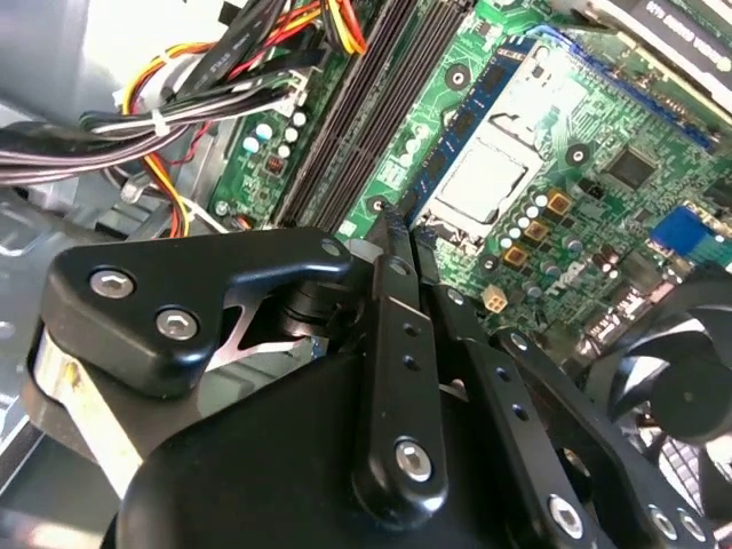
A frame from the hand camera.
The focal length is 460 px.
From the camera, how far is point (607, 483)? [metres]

Somewhere near 0.09m.

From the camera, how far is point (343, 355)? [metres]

Somewhere near 0.09m.

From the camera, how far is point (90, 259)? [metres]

Somewhere near 0.07m.

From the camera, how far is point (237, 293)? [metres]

Somewhere near 0.09m.

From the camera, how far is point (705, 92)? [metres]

Somewhere near 0.15m.

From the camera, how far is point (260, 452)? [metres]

Somewhere near 0.06m.

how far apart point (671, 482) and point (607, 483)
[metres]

Around 0.14m, point to point.

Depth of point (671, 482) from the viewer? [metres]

Approximately 0.19m.

